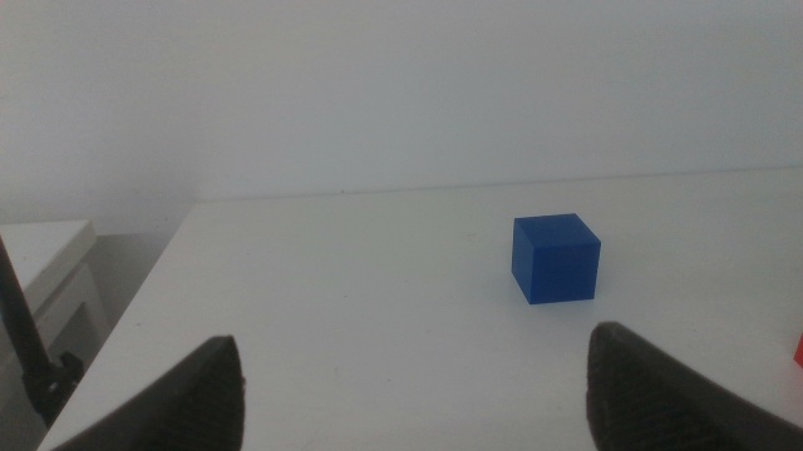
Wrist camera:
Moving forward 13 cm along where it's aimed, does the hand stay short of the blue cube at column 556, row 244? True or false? True.
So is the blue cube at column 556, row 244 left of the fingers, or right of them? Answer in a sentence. With the gripper as reference, the blue cube at column 556, row 244 sits to the right.
